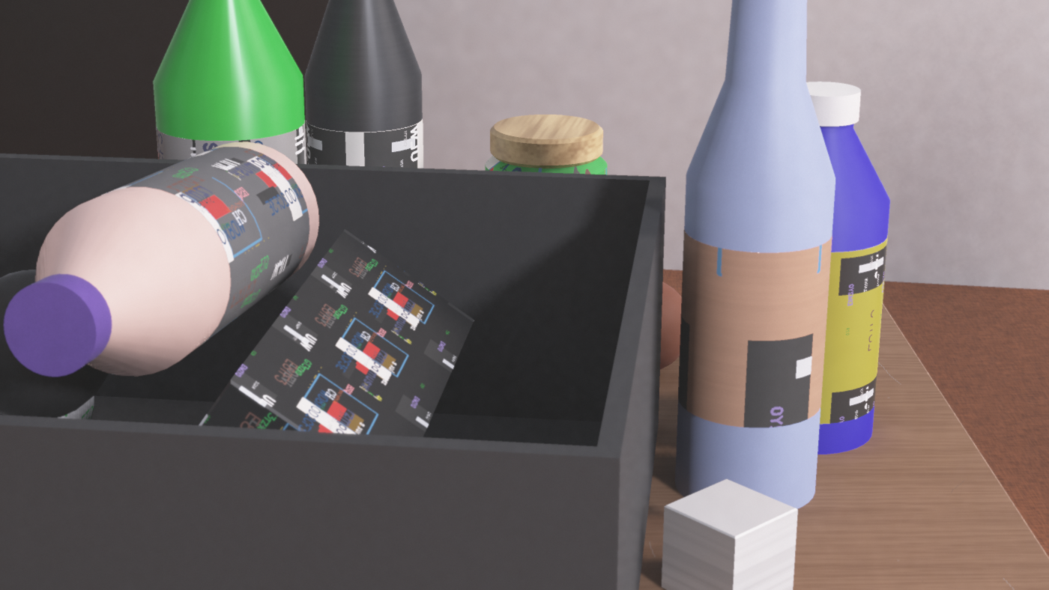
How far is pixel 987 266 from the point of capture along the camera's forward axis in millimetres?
3675

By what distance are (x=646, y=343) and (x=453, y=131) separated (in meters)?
3.18

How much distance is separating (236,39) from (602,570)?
380mm

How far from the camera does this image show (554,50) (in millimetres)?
3672

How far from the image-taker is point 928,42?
3.54 m

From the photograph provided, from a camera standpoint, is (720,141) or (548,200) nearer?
(720,141)

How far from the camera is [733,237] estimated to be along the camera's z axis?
0.67m

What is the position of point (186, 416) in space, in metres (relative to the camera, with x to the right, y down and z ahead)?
(-0.158, 0.057, 0.793)

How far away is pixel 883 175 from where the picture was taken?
364.7 centimetres

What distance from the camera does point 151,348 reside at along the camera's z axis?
567 mm

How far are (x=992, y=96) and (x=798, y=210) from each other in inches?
119.89

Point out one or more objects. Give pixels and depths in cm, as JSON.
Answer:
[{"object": "block", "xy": [728, 540], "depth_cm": 61.4}]

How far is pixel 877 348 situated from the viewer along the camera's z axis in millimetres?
766

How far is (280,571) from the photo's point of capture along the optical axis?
49.8 cm

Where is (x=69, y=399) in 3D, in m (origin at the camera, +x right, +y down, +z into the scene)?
(-0.167, 0.038, 0.622)

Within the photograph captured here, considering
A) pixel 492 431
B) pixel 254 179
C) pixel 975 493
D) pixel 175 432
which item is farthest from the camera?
pixel 492 431

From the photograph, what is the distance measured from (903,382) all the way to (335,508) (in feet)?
1.41
